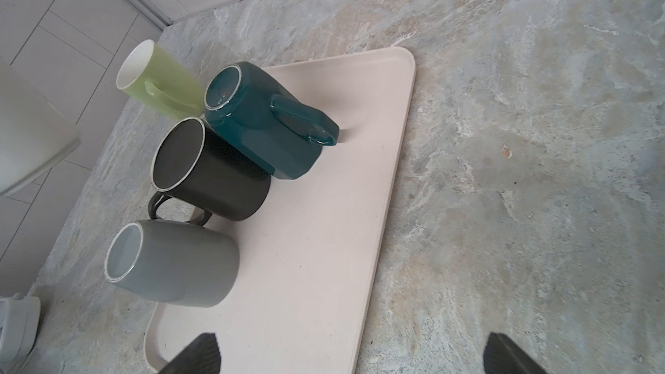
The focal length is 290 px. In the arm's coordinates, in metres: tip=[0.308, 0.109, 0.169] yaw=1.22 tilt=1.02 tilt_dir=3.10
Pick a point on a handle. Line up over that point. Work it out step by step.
Handle: pixel (322, 135)
Spot straight below the gripper: (445, 346)
Gap right in the picture ~ -0.098 m
Gap up in the picture ~ 0.188 m
Picture right, in the arm's axes = (cos(yaw), sin(yaw)) = (cos(1.22), sin(1.22)) = (0.344, 0.939)
Picture up, in the arm's axes = (-sin(yaw), cos(yaw)) = (-0.939, 0.344)
Move = gap right * picture right + gap up * picture up = -0.098 * (0.344, 0.939) + 0.188 * (-0.939, 0.344) = (-0.210, -0.027) m
Target = tip + move = (0.308, 0.109) + (-0.210, -0.027) = (0.098, 0.082) m
Length of the move = sqrt((-0.210)**2 + (-0.027)**2) = 0.212 m
Already lined up (within 0.02 m)? 0.212 >= 0.02, so no
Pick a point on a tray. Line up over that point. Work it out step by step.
Tray: pixel (287, 323)
Spot straight below the gripper: (445, 346)
Gap right in the picture ~ -0.148 m
Gap up in the picture ~ 0.017 m
Picture right, in the arm's axes = (cos(yaw), sin(yaw)) = (cos(1.22), sin(1.22)) = (0.344, 0.939)
Picture up, in the arm's axes = (-sin(yaw), cos(yaw)) = (-0.939, 0.344)
Move = gap right * picture right + gap up * picture up = -0.148 * (0.344, 0.939) + 0.017 * (-0.939, 0.344) = (-0.067, -0.133) m
Target = tip + move = (0.308, 0.109) + (-0.067, -0.133) = (0.241, -0.024) m
Length of the move = sqrt((-0.067)**2 + (-0.133)**2) = 0.149 m
Already lined up (within 0.02 m)? 0.149 >= 0.02, so no
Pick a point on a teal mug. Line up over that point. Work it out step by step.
Teal mug: pixel (278, 131)
Spot straight below the gripper: (445, 346)
Gap right in the picture ~ -0.127 m
Gap up in the picture ~ 0.177 m
Picture right, in the arm's axes = (cos(yaw), sin(yaw)) = (cos(1.22), sin(1.22)) = (0.344, 0.939)
Picture up, in the arm's axes = (-sin(yaw), cos(yaw)) = (-0.939, 0.344)
Move = gap right * picture right + gap up * picture up = -0.127 * (0.344, 0.939) + 0.177 * (-0.939, 0.344) = (-0.210, -0.058) m
Target = tip + move = (0.308, 0.109) + (-0.210, -0.058) = (0.098, 0.051) m
Length of the move = sqrt((-0.210)**2 + (-0.058)**2) = 0.218 m
Already lined up (within 0.02 m)? 0.218 >= 0.02, so no
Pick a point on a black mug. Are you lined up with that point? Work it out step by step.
Black mug: pixel (203, 173)
Spot straight below the gripper: (445, 346)
Gap right in the picture ~ -0.200 m
Gap up in the picture ~ 0.141 m
Picture right, in the arm's axes = (cos(yaw), sin(yaw)) = (cos(1.22), sin(1.22)) = (0.344, 0.939)
Picture up, in the arm's axes = (-sin(yaw), cos(yaw)) = (-0.939, 0.344)
Move = gap right * picture right + gap up * picture up = -0.200 * (0.344, 0.939) + 0.141 * (-0.939, 0.344) = (-0.201, -0.139) m
Target = tip + move = (0.308, 0.109) + (-0.201, -0.139) = (0.107, -0.030) m
Length of the move = sqrt((-0.201)**2 + (-0.139)**2) = 0.244 m
Lined up (within 0.02 m)? 0.244 >= 0.02, so no
